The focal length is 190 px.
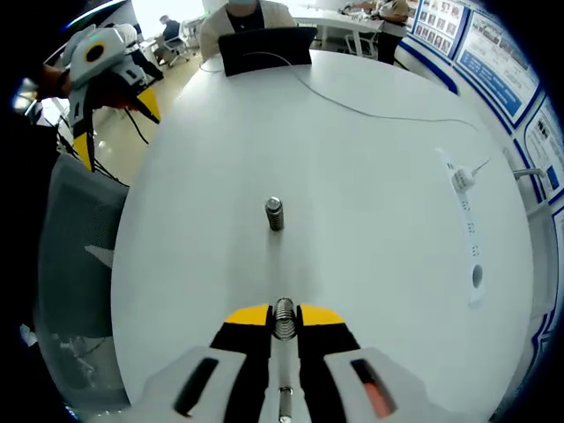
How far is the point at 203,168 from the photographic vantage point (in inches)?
9.45

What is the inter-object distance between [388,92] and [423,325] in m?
0.47

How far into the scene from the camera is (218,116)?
0.925 feet

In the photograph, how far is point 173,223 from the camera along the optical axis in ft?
0.69

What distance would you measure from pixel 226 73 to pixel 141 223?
1.290 ft

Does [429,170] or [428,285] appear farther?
[429,170]

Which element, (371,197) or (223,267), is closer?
(223,267)

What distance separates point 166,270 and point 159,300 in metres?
0.04

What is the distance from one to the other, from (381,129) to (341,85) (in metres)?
0.15

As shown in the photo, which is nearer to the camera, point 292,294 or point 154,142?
point 292,294

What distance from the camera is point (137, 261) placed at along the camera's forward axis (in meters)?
0.19

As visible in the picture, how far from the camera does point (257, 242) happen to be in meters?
0.20

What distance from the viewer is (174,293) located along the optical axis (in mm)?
180

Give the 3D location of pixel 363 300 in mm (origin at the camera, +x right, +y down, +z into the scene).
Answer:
(86, 91, 177)

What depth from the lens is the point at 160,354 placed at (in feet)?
0.49

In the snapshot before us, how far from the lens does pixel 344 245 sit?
20.0 cm

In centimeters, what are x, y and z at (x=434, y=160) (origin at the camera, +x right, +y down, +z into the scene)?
(27.4, -10.6, 24.7)

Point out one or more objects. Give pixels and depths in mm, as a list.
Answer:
- spring (283,321): 97 mm
